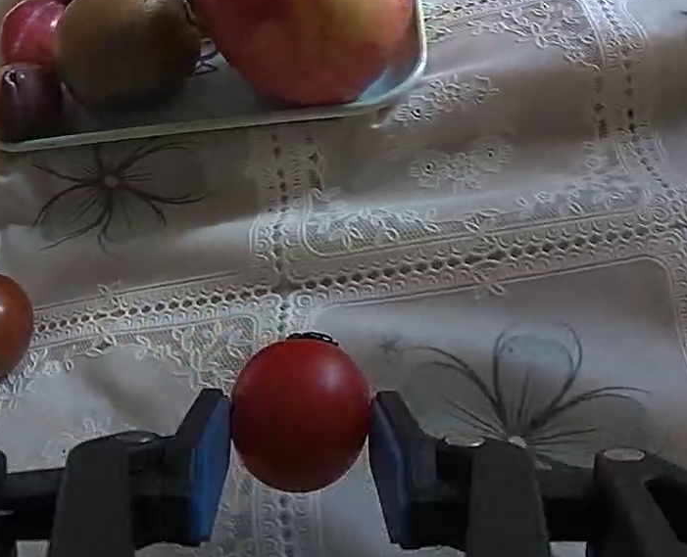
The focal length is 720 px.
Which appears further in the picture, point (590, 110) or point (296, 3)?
point (590, 110)

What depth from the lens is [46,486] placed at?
0.09 m

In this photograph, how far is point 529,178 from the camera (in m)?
0.25

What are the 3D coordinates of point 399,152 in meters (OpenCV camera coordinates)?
(0.020, -0.045, 0.259)

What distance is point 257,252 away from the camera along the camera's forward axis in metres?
0.25

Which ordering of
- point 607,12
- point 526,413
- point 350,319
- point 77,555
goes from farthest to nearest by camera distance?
point 607,12 > point 350,319 > point 526,413 > point 77,555

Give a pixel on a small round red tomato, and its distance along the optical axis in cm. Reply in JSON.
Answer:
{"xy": [301, 415], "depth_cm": 12.9}

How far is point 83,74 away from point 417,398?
6.79 inches

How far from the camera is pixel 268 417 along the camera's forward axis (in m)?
0.13

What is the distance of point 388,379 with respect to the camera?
220 mm

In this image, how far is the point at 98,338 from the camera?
249 millimetres

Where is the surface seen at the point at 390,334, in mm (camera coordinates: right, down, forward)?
(15, 17, 227)

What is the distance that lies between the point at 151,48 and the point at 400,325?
0.14 meters

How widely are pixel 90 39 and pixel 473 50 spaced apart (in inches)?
5.70

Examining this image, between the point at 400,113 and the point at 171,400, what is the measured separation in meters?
0.13

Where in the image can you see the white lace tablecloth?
(678, 195)

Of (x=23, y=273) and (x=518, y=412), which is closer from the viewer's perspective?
(x=518, y=412)

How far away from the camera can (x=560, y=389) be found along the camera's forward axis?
207mm

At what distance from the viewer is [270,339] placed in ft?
0.76
